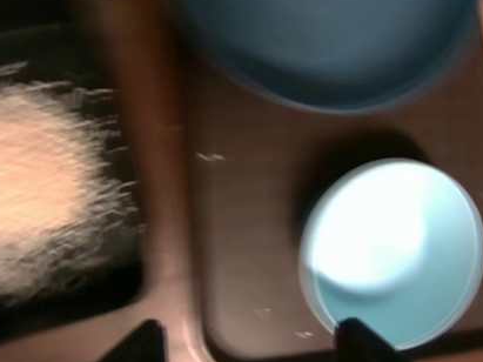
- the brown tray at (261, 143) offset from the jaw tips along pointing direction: 18.5 cm
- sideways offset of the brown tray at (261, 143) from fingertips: right 1.1 cm
